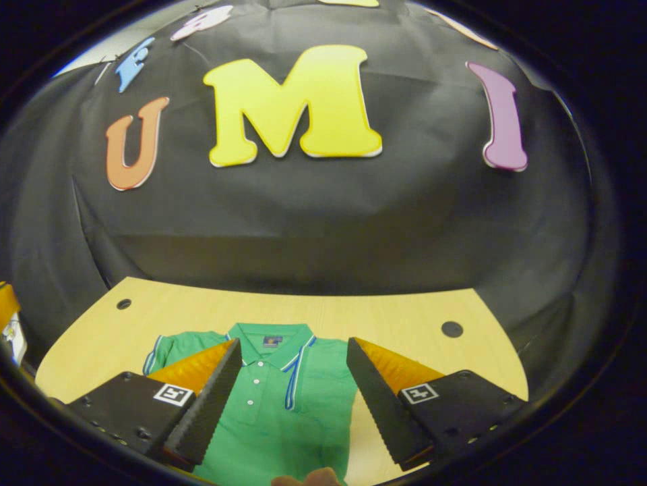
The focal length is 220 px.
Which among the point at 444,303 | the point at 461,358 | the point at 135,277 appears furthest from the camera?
the point at 135,277

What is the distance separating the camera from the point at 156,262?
0.509 m

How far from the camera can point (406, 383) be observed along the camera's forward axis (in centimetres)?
7.9

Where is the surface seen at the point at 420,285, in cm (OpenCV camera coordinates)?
(22.7, 10.4, 47.1)

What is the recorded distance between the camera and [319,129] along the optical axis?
34.4cm

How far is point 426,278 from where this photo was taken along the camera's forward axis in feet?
1.501

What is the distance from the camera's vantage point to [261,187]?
15.57 inches

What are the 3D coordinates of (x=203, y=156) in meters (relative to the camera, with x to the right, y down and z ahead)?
(-0.239, -0.216, 0.386)

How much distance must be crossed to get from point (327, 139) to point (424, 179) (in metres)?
0.185

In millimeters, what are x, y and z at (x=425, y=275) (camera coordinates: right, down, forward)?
(230, 73, 453)

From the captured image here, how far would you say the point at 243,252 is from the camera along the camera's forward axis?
17.84 inches

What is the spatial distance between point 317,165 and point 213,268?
1.183ft

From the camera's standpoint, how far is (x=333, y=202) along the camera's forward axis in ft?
1.288

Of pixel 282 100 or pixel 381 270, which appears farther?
pixel 381 270

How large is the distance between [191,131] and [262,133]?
0.601ft

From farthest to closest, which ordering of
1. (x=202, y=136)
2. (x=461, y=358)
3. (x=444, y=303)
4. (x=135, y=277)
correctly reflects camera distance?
(x=135, y=277) > (x=444, y=303) > (x=202, y=136) > (x=461, y=358)

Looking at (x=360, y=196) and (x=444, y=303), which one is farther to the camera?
(x=444, y=303)

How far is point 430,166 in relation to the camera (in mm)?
343

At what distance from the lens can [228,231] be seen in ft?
1.422

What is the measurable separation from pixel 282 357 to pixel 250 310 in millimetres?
163

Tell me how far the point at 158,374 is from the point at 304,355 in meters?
0.302

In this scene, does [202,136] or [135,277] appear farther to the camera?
[135,277]

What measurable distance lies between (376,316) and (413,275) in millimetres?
129
